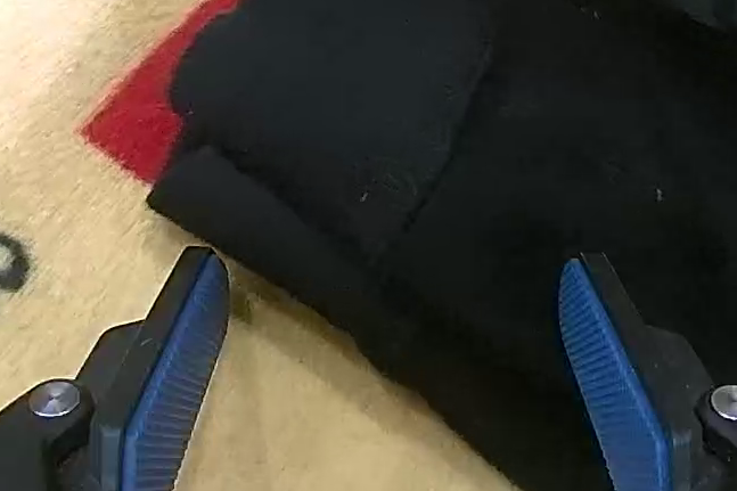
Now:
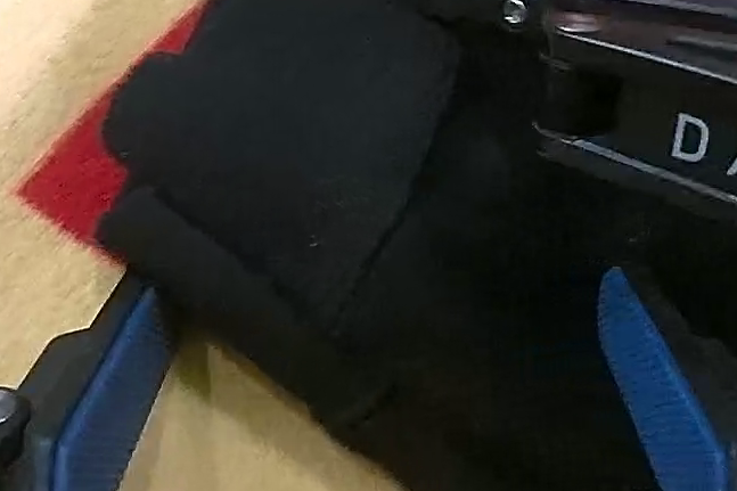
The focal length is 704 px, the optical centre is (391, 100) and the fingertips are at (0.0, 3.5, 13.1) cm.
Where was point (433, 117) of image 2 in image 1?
[473, 82]
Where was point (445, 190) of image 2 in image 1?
[486, 147]
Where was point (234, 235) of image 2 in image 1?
[288, 185]
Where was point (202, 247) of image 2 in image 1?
[258, 199]
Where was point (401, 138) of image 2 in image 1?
[445, 98]
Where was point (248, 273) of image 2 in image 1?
[301, 223]
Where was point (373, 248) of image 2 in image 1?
[416, 203]
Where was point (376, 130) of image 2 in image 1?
[422, 80]
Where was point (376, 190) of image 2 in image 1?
[421, 146]
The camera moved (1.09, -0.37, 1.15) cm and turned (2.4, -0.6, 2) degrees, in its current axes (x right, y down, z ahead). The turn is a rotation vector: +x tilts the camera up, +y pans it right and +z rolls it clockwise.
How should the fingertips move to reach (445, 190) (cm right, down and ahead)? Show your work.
In image 1: (486, 147)
Lens distortion: small
Without the rotation = (486, 147) rotated by (-2.4, 0.6, -2) degrees = (496, 173)
Parallax in x = 496 - 445 = 51 px
Pixels from centre = 496 - 391 = 105 px
Depth = (focal length * move right - pixels from centre * move ahead) / parallax = (704 * 1.09 - 105 * 1.15) / 51 = (767.36 - 120.75) / 51 = 646.61 / 51 = 12.7 cm
Right of the camera = (x - centre x) * depth / focal length = (445 - 391) * 12.7 / 704 = 1.0 cm
Down from the camera = (y - centre y) * depth / focal length = (190 - 100) * 12.7 / 704 = 1.6 cm
Offset = (right, down, depth) - fingertips = (1.0, 1.6, 12.7) - (0.0, 3.5, 13.1) = (1.0, -1.9, -0.4) cm
Between the fingers? no
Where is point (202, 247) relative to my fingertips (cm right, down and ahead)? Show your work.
In image 1: (258, 199)
Lens distortion: too large to triangulate
Estimated depth ≈ 11.2 cm
Right of the camera = (x - centre x) * depth / focal length = (202 - 391) * 11.2 / 704 = -3.0 cm
Down from the camera = (y - centre y) * depth / focal length = (247 - 100) * 11.2 / 704 = 2.3 cm
Offset = (right, down, depth) - fingertips = (-3.0, 2.3, 11.2) - (0.0, 3.5, 13.1) = (-3.0, -1.2, -1.9) cm
Between the fingers? maybe
